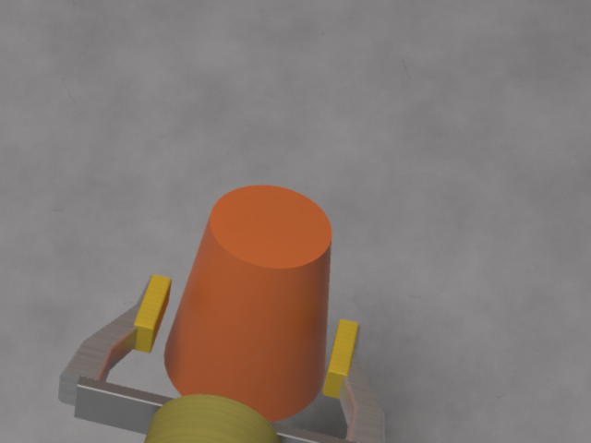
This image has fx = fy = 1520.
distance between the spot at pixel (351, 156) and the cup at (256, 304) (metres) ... 0.364
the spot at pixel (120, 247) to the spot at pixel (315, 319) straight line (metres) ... 0.332
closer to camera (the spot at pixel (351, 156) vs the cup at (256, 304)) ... cup at (256, 304)
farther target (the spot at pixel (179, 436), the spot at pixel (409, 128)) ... spot at pixel (409, 128)
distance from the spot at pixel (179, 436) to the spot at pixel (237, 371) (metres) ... 0.090
